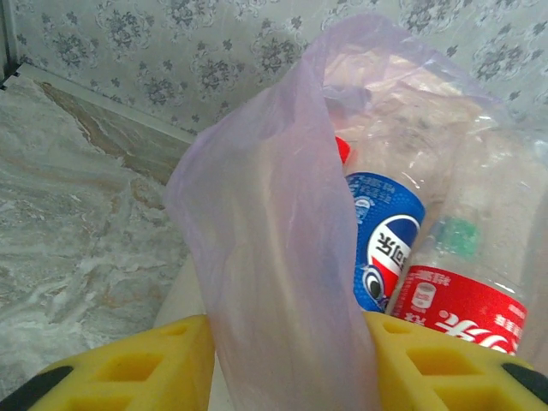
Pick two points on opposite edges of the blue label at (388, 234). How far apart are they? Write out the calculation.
Physical size: about 7.0 cm
Edges: (384, 176), (392, 293)
Size in pixels = sqrt((392 - 384)^2 + (293 - 176)^2) = 117 px
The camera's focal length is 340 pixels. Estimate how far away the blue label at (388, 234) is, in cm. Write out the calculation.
Depth = focal length * physical size / size in pixels = 340 * 7.0 / 117 = 20.3 cm
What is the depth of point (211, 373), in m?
0.089
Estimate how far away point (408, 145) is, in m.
0.247
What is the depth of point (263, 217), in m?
0.090
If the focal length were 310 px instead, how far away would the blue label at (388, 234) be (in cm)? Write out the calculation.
Depth = focal length * physical size / size in pixels = 310 * 7.0 / 117 = 18.5 cm
